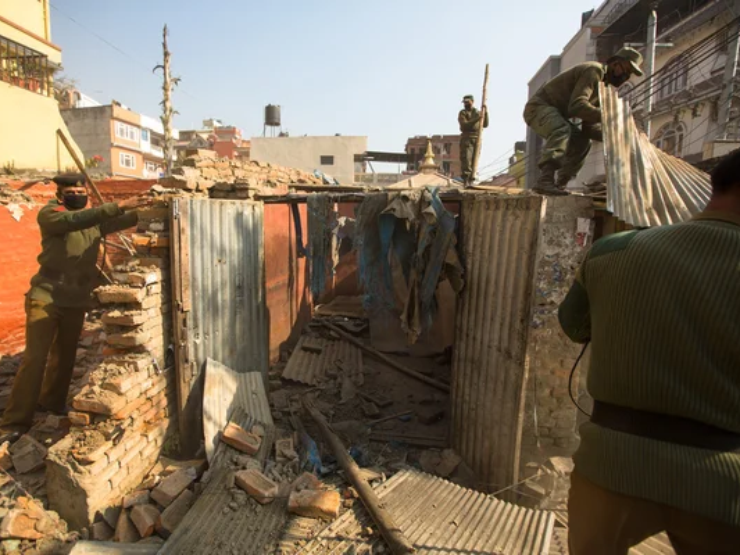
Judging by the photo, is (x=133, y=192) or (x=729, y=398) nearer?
(x=729, y=398)

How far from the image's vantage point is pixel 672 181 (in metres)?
4.01

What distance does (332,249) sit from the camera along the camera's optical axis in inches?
246

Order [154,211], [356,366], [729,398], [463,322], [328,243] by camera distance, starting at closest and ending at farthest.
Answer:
[729,398] → [154,211] → [463,322] → [328,243] → [356,366]

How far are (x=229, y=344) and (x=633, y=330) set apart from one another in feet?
13.5

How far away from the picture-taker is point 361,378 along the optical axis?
21.5 feet

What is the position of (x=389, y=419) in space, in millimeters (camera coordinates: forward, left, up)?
(5651, -243, -1833)

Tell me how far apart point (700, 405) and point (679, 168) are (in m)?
3.67

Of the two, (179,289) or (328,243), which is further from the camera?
(328,243)

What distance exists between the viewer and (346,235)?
24.4 feet

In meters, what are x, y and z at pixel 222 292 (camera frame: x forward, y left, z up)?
(4.68, 1.60, -0.16)

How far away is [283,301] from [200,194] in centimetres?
290

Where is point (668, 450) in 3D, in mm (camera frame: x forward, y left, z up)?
(1495, -989, -574)

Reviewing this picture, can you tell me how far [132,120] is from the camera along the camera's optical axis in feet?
100

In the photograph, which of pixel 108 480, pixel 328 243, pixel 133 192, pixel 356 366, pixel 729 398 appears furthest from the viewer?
pixel 133 192

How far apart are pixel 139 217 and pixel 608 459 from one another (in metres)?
4.13

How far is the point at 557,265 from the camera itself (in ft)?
12.9

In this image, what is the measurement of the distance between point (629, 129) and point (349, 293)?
7594 millimetres

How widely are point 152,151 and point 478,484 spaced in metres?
39.1

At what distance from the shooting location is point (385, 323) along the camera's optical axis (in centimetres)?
774

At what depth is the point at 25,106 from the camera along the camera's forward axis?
485 inches

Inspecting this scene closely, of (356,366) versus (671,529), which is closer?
(671,529)

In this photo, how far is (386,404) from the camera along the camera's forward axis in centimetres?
601
